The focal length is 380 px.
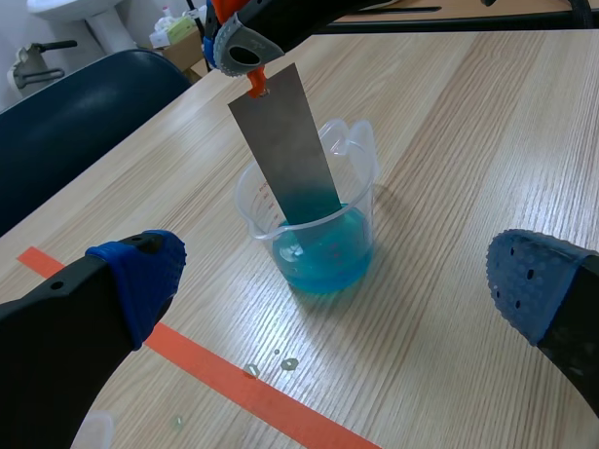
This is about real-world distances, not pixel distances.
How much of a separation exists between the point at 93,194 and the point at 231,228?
0.226 m

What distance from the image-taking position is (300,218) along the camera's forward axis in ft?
0.888

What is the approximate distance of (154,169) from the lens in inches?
19.07

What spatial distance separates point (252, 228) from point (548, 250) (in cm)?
17.9

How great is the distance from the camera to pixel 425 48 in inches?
20.69

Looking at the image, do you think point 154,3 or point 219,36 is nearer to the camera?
point 219,36

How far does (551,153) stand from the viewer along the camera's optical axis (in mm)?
329

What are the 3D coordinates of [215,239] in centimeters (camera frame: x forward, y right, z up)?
(36.4, -7.9, -1.4)

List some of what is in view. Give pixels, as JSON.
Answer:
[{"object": "beaker", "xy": [318, 234]}]

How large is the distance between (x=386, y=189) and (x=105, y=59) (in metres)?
0.552

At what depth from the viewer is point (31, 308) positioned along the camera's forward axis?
6.5cm

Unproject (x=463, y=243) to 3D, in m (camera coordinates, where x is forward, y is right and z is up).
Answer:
(0.289, 0.125, -0.014)

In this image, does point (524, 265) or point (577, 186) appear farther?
point (577, 186)

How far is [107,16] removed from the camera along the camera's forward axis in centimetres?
203.2

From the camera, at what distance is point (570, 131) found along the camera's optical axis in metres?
0.343

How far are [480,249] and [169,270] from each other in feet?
0.800

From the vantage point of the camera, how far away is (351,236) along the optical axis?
0.250 m

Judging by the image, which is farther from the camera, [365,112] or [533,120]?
[365,112]
